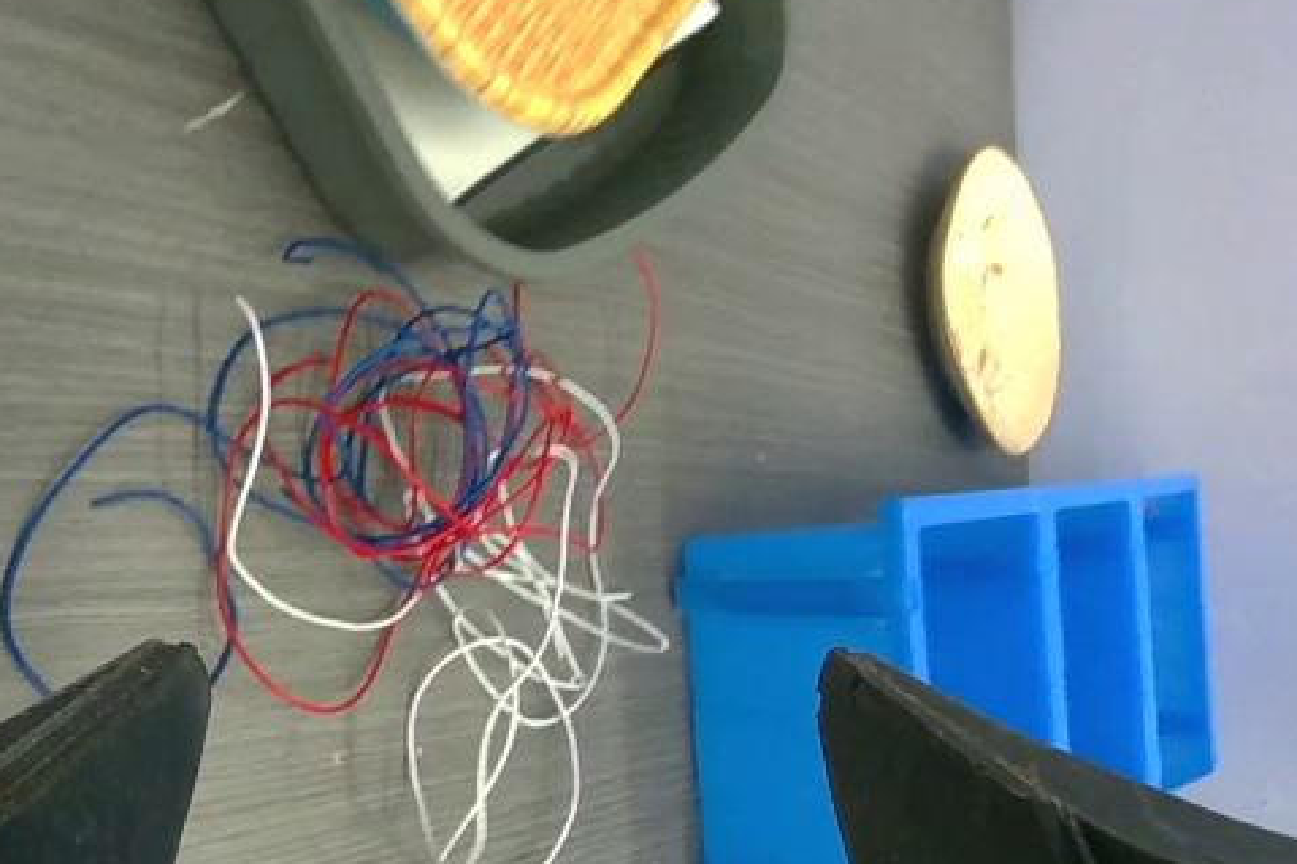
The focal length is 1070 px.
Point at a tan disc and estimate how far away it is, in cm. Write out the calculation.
Position in the image: (992, 266)
Edges: (986, 150), (1001, 448)
Apparent span = sqrt((1001 - 986)^2 + (448 - 150)^2) = 298 px
True span ≈ 19.5 cm
Distance = focal length * true span / apparent span = 1070 * 19.5 / 298 = 70.0 cm
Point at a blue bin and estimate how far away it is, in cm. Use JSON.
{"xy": [1046, 602], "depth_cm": 49.1}
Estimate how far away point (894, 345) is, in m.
0.64
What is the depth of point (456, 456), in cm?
38.1
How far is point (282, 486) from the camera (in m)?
0.33
